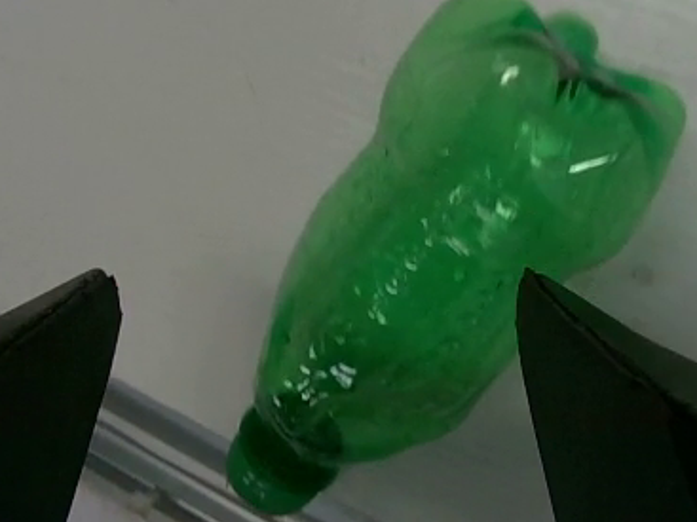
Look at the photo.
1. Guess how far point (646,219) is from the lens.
About 18.9 centimetres.
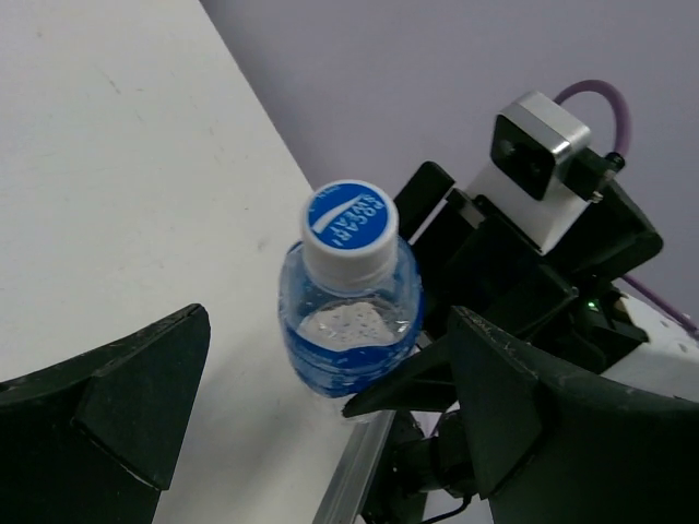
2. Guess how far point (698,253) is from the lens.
About 61.6 centimetres.
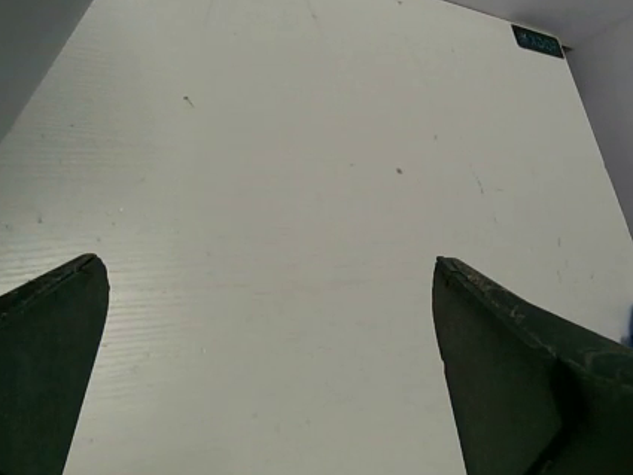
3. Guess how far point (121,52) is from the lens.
About 39.6 centimetres.
